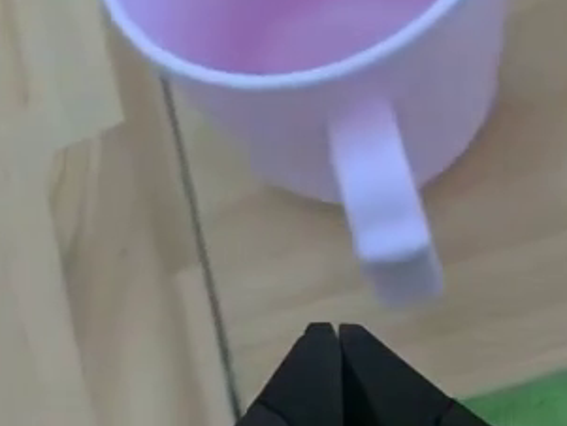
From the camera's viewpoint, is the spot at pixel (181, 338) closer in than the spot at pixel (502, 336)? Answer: no
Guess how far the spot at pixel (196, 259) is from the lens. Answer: about 25.7 cm
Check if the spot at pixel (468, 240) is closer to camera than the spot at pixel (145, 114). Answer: yes
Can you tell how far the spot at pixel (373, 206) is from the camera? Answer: about 11.5 cm
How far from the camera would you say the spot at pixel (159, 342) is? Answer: about 25.1 cm
